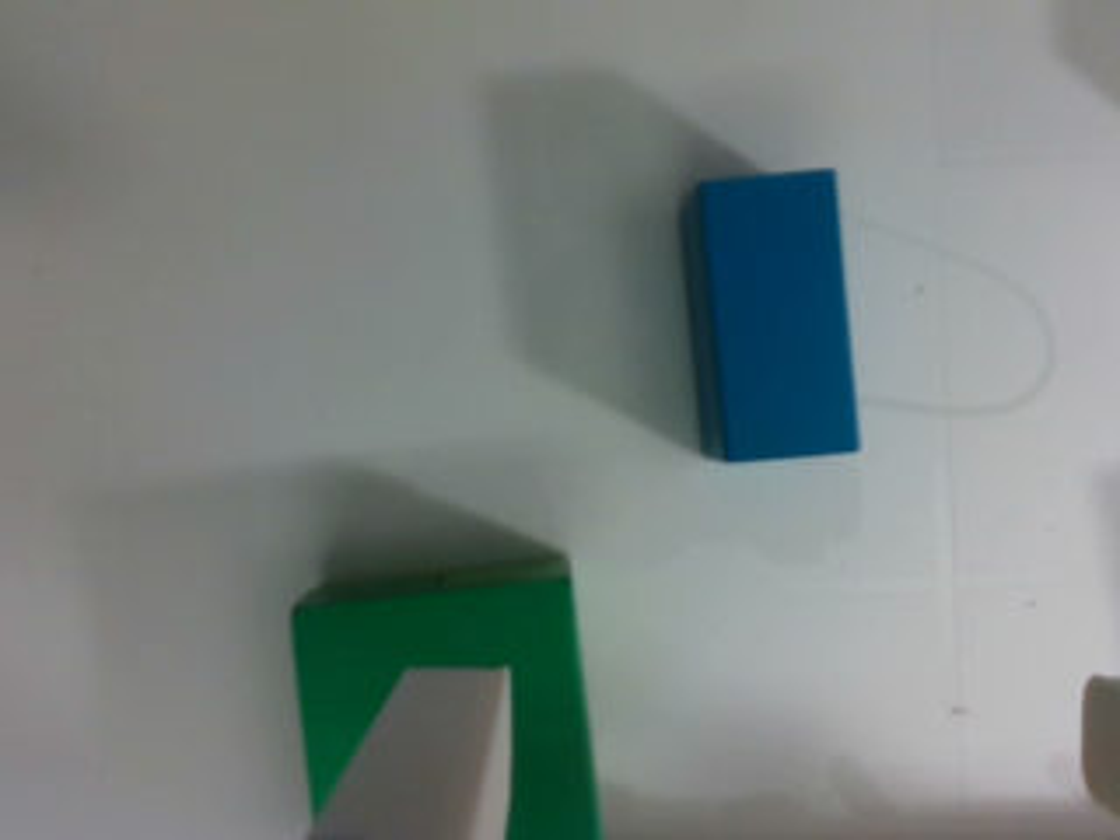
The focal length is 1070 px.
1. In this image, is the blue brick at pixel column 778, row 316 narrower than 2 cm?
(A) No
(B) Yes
(A)
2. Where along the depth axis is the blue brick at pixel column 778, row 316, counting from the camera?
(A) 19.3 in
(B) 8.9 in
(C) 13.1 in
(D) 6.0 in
(B)
